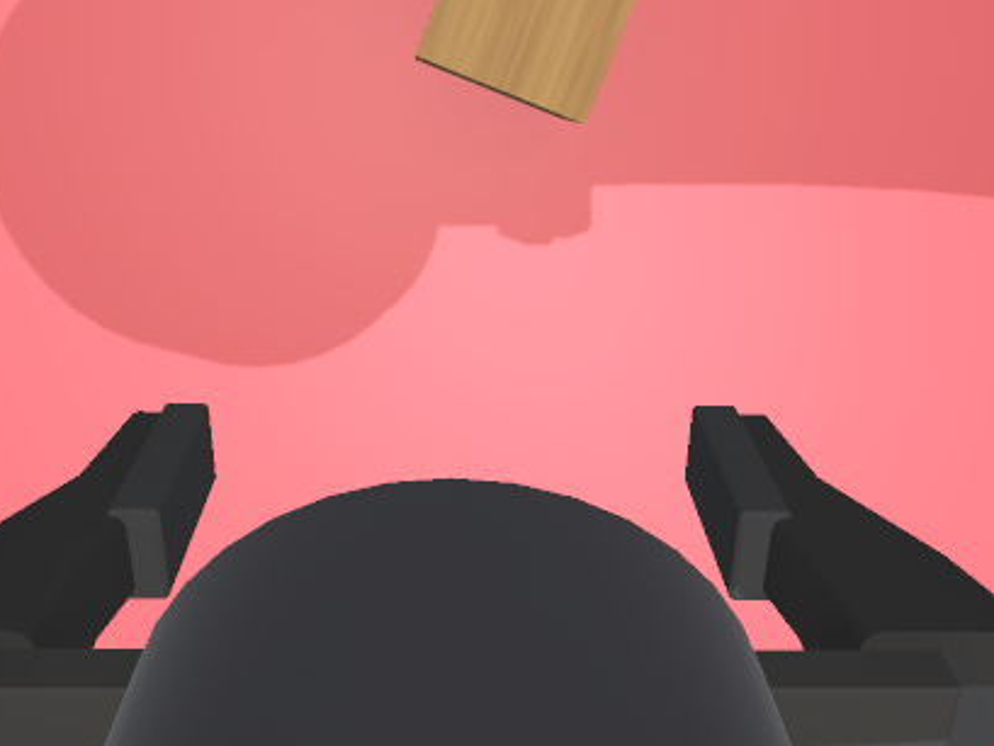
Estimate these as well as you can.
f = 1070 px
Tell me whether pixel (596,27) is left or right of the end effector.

right

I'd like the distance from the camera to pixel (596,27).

0.179 m

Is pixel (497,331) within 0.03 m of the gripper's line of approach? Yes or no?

yes

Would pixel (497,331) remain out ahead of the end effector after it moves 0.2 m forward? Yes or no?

no

